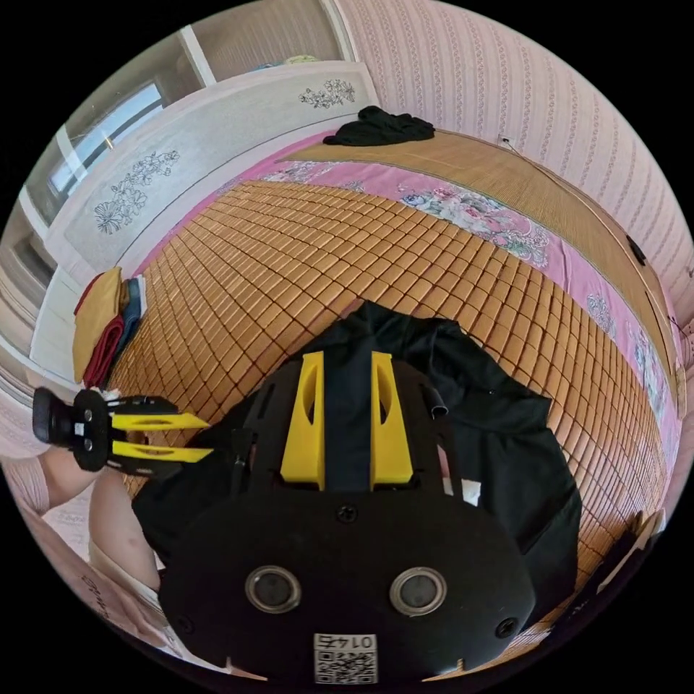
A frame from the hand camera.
Q1. Depth to the spot at pixel (x=485, y=437), please. Answer in a sentence.
A1. From the lens, the spot at pixel (x=485, y=437) is about 15.1 cm away.

Q2. Depth to the spot at pixel (x=221, y=200), please. Answer in a sentence.
A2. From the lens, the spot at pixel (x=221, y=200) is about 49.0 cm away.

Q3. Depth to the spot at pixel (x=316, y=236), please. Answer in a sentence.
A3. From the lens, the spot at pixel (x=316, y=236) is about 30.0 cm away.

Q4. Depth to the spot at pixel (x=280, y=275), please. Answer in a sentence.
A4. From the lens, the spot at pixel (x=280, y=275) is about 27.5 cm away.

Q5. Depth to the spot at pixel (x=295, y=335), please. Answer in a sentence.
A5. From the lens, the spot at pixel (x=295, y=335) is about 22.8 cm away.

Q6. Depth to the spot at pixel (x=470, y=255), please. Answer in a sentence.
A6. From the lens, the spot at pixel (x=470, y=255) is about 24.3 cm away.

Q7. Estimate the real-world distance between the spot at pixel (x=221, y=200) and the spot at pixel (x=470, y=255). Answer in a sentence.
A7. The direct distance between the spot at pixel (x=221, y=200) and the spot at pixel (x=470, y=255) works out to 75.6 cm.

Q8. Check: the spot at pixel (x=339, y=461) nearer than 40 cm to camera?
A8. yep

